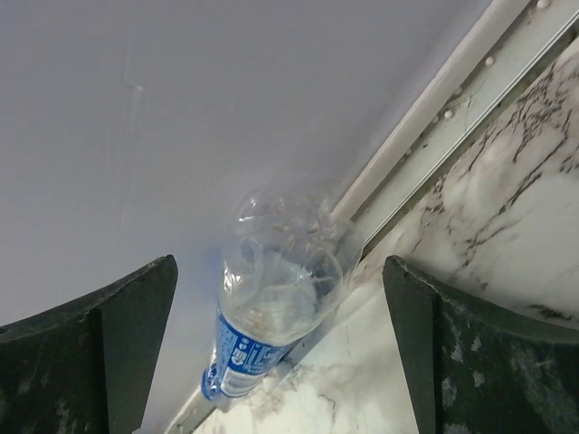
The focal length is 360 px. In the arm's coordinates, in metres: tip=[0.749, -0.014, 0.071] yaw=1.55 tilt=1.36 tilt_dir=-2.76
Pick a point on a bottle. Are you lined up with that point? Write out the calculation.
Bottle: pixel (290, 255)
Going straight down, the gripper lands at: (280, 266)
Offset right in the picture ≈ 0.004 m
Offset up in the picture ≈ 0.004 m
Picture right, in the arm's axes = (cos(yaw), sin(yaw)) = (cos(1.55), sin(1.55)) = (0.021, 1.000)
Picture up, in the arm's axes = (-sin(yaw), cos(yaw)) = (-1.000, 0.021)
Move = offset right × picture right + offset up × picture up = 0.004 × (0.021, 1.000) + 0.004 × (-1.000, 0.021) = (-0.004, 0.004) m
Goal = tip + move = (0.749, -0.014) + (-0.004, 0.004) = (0.745, -0.010) m
Distance to move = √((-0.004)² + 0.004²) = 0.006 m
Lined up (within 0.02 m)? 0.006 < 0.02, so yes
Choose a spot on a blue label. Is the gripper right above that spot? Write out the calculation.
Blue label: pixel (246, 359)
Going straight down, the gripper lands at: (280, 266)
Offset right in the picture ≈ -0.058 m
Offset up in the picture ≈ -0.043 m
Picture right, in the arm's axes = (cos(yaw), sin(yaw)) = (cos(1.55), sin(1.55)) = (0.021, 1.000)
Picture up, in the arm's axes = (-sin(yaw), cos(yaw)) = (-1.000, 0.021)
Move = offset right × picture right + offset up × picture up = -0.058 × (0.021, 1.000) + (-0.043) × (-1.000, 0.021) = (0.042, -0.059) m
Goal = tip + move = (0.749, -0.014) + (0.042, -0.059) = (0.791, -0.073) m
Distance to move = √(0.042² + (-0.059)²) = 0.072 m
Lined up (within 0.02 m)? 0.072 ≥ 0.02, so no
